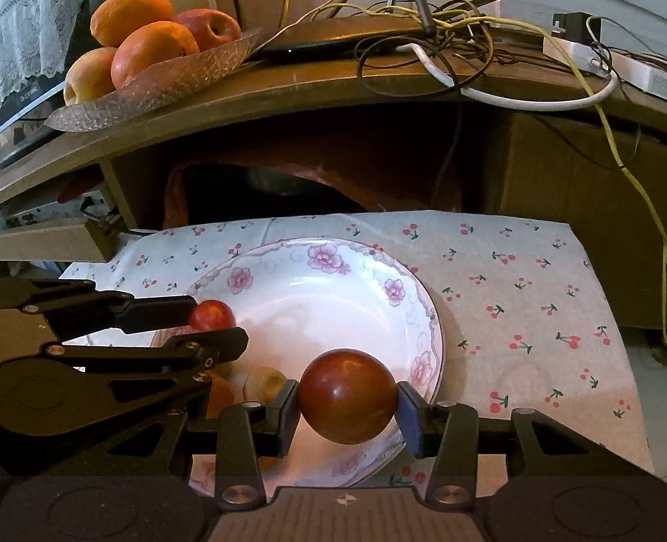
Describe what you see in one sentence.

A black gripper holds a round dark-red tomato over a white plate with pink flowers on a cherry-print cloth, while another black gripper reaches in from the left near a small red tomato, and a wooden shelf behind holds a glass bowl of fruit and tangled cables.

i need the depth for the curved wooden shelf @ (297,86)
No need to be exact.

~25 cm

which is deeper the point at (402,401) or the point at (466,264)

the point at (466,264)

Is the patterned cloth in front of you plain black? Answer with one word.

No

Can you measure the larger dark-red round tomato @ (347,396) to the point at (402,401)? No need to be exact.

~2 cm

